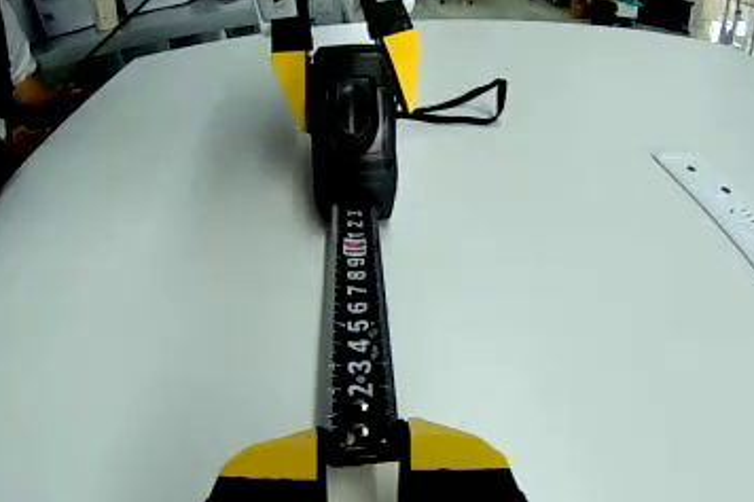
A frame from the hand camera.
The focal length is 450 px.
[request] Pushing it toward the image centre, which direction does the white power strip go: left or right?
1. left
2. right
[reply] 1.
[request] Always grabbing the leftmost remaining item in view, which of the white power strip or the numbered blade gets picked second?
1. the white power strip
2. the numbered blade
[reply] 1.
